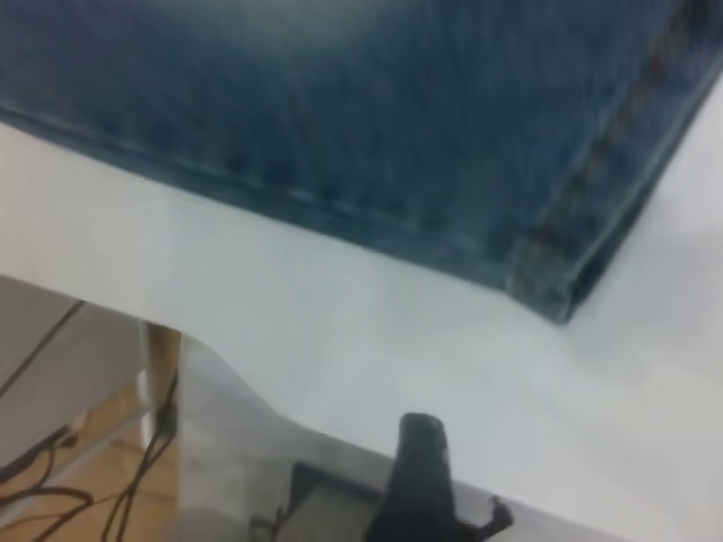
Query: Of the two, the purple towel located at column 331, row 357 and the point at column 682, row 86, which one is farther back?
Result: purple towel not visible
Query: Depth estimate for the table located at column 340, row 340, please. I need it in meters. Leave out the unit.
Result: 0.257
